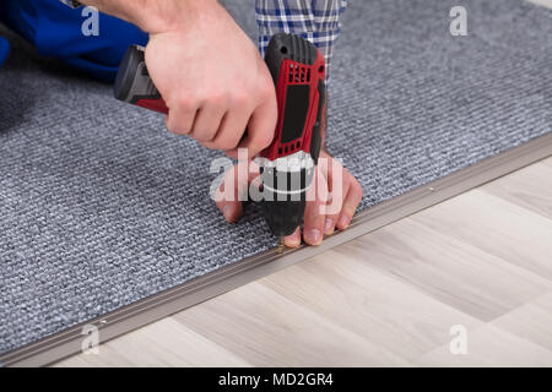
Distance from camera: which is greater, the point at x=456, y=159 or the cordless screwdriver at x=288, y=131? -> point at x=456, y=159
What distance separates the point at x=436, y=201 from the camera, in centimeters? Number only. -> 112.6
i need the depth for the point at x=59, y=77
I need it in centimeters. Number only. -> 135.7
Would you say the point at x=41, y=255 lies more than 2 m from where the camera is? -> No
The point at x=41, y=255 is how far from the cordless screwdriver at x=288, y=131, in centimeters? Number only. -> 22.5
